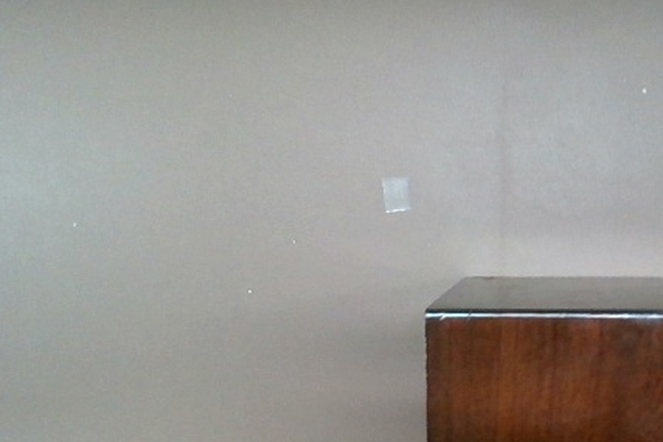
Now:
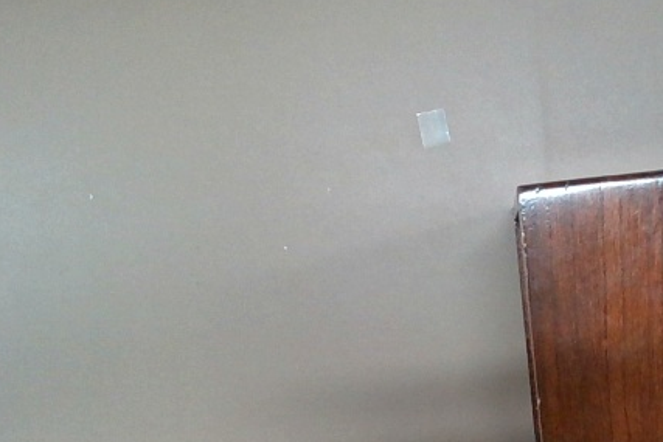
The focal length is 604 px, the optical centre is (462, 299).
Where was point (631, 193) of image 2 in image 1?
[527, 328]
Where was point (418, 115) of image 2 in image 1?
[383, 181]
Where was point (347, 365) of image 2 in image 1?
[298, 406]
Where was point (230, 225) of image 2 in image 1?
[200, 265]
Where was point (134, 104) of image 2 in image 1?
[120, 142]
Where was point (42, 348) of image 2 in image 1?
[21, 359]
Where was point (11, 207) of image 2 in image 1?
[1, 226]
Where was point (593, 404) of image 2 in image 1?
out of view
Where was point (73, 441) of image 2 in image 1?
out of view
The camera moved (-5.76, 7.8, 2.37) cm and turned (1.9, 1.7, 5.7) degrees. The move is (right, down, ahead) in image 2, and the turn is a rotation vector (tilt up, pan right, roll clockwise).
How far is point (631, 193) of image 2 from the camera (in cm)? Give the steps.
Same point in image 1: (527, 328)
Lens distortion: small
Corrected for the turn = (527, 328) rotated by (-1.9, -1.7, -5.7) degrees = (513, 342)
Shift in y = 342 - 193 = 149 px
Pixels from centre = 342 - 299 = 43 px
Depth = (focal length · move down - pixels from centre · move ahead) / shift = (604 · 7.8 - 43 · 2.37) / 149 = (4711.2 - 101.91) / 149 = 4609.29 / 149 = 30.9 cm
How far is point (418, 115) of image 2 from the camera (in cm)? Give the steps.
Same point in image 1: (383, 181)
Lens distortion: small
Corrected for the turn = (383, 181) rotated by (-1.9, -1.7, -5.7) degrees = (355, 210)
Shift in y = 210 - 115 = 95 px
Pixels from centre = 210 - 299 = -89 px
Depth = (focal length · move down - pixels from centre · move ahead) / shift = (604 · 7.8 - (-89) · 2.37) / 95 = (4711.2 - (-210.93)) / 95 = 4922.13 / 95 = 51.8 cm
